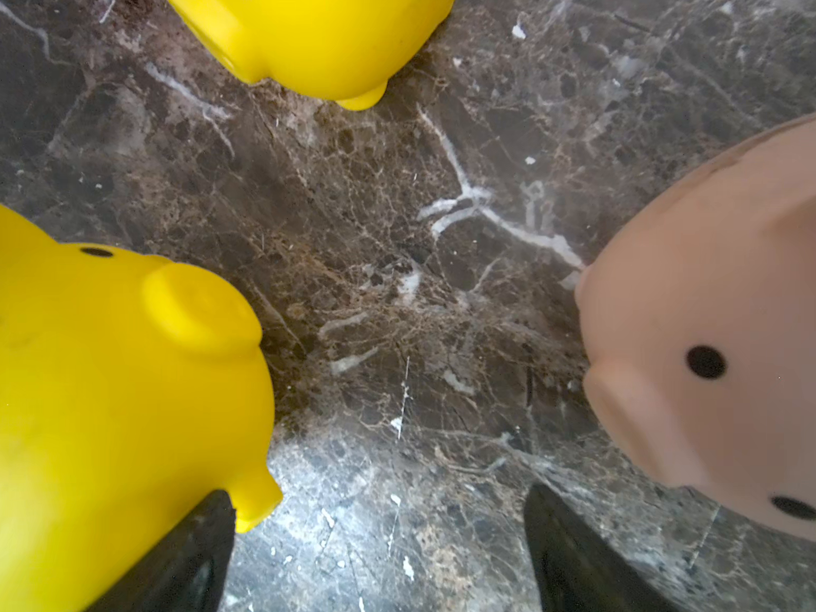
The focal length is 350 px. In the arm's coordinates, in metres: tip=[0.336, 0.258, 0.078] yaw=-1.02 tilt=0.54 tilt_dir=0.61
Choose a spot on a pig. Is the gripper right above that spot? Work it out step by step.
Pig: at (55, 404)
Where the gripper would land: (384, 440)
Error right in the image: about -0.067 m
Error up in the image: about 0.029 m
Image right, in the arm's axes = (cos(yaw), sin(yaw)) = (cos(-1.02), sin(-1.02)) = (0.523, -0.852)
Image up, in the arm's axes = (-sin(yaw), cos(yaw)) = (0.852, 0.523)
Move = error right * image right + error up * image up = -0.067 * (0.523, -0.852) + 0.029 * (0.852, 0.523) = (-0.010, 0.072) m
New position = tip + move = (0.336, 0.258) + (-0.010, 0.072) = (0.326, 0.330) m
Length of the move = sqrt((-0.010)^2 + 0.072^2) = 0.073 m
Lined up (within 0.02 m)? 0.073 >= 0.02, so no
